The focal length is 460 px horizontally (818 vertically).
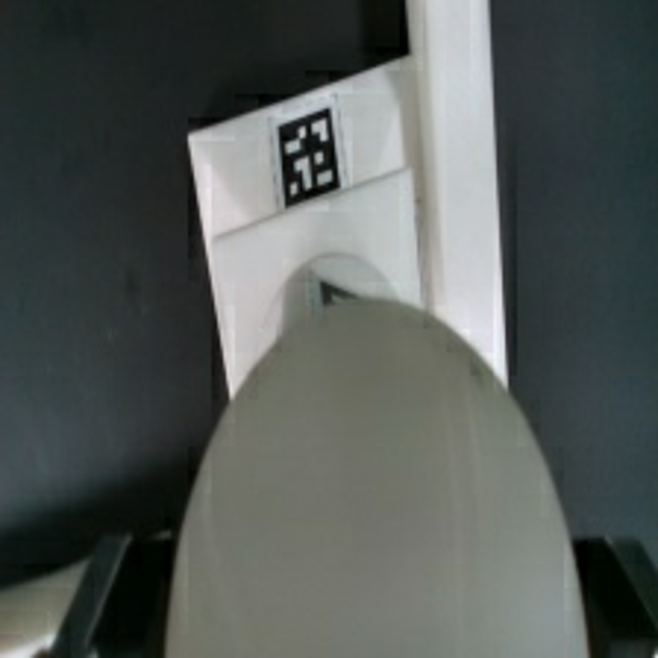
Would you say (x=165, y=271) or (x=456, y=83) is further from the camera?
(x=165, y=271)

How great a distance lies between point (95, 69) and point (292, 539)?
0.156 metres

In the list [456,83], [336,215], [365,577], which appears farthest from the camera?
[456,83]

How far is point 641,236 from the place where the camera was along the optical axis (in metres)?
0.196

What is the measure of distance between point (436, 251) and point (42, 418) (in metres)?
0.167

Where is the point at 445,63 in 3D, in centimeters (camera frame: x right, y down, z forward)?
(3.6, -4.8, 15.2)

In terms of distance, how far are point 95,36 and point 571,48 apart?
7.18 inches

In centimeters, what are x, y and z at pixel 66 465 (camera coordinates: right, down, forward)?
(-11.5, 3.4, 20.1)

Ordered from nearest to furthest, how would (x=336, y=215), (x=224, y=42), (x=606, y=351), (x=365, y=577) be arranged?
(x=365, y=577) < (x=336, y=215) < (x=224, y=42) < (x=606, y=351)

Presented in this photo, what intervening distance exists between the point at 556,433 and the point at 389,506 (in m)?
0.169

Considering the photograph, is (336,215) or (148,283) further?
(148,283)

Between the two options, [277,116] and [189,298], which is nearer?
[277,116]

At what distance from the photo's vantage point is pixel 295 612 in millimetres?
64

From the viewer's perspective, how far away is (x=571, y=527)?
216 millimetres

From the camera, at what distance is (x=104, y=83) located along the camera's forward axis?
17.7 cm

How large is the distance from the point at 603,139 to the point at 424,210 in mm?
78

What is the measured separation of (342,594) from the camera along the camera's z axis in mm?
65

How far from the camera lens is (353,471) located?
68 mm

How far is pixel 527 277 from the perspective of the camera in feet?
0.645

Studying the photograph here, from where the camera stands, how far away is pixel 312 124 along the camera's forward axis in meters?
0.168

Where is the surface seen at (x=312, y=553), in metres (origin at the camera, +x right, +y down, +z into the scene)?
(-0.003, 0.018, 0.066)

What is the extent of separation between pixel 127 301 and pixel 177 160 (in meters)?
0.039

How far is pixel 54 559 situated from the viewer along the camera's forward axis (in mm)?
207
